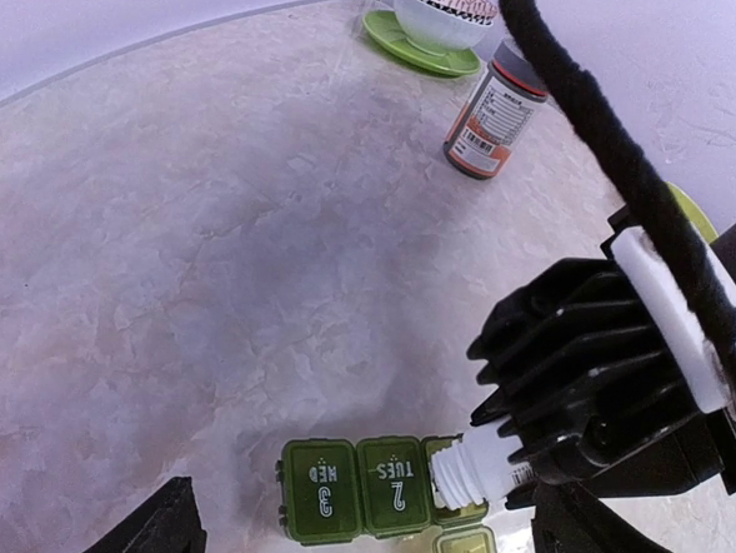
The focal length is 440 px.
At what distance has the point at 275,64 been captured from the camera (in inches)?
14.16

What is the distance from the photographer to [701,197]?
1.770 ft

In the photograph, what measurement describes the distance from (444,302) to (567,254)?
5.64 inches

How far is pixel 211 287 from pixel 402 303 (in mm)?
105

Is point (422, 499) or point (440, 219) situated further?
point (440, 219)

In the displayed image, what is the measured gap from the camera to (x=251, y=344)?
8.02 inches

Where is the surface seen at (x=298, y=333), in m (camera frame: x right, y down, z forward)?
(-0.035, 0.028, 0.216)

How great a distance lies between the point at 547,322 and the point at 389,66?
43.1cm

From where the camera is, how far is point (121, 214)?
8.64 inches

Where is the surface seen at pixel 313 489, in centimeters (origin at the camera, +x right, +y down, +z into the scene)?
(-2.0, 7.9, 15.1)

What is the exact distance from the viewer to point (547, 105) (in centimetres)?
52.5

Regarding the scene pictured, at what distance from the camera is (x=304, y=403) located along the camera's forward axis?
195mm

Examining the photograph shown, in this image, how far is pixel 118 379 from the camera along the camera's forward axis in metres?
0.170

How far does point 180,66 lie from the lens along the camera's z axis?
1.039 feet

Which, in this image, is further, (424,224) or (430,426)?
(424,224)

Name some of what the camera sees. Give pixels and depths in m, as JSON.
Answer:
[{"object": "orange-labelled dark-capped bottle", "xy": [491, 119], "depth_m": 0.308}]

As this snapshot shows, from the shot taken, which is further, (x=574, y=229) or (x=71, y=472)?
(x=574, y=229)

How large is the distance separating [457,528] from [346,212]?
7.59 inches
